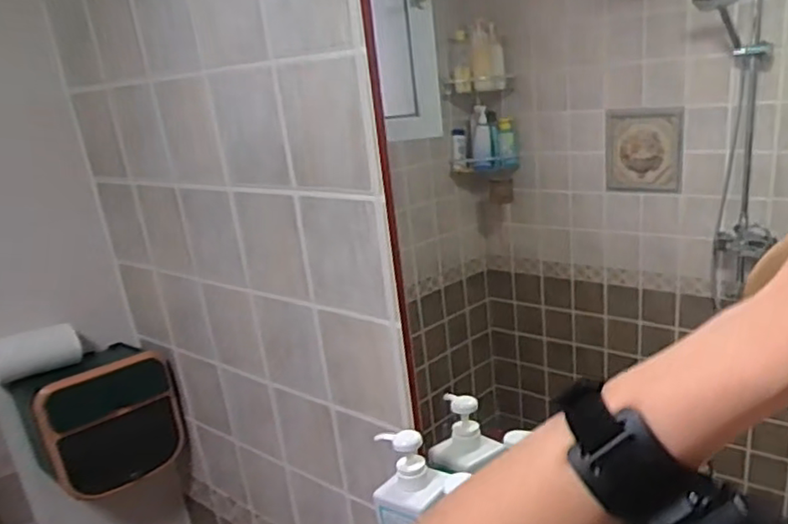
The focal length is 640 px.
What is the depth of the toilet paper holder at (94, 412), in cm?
112.6
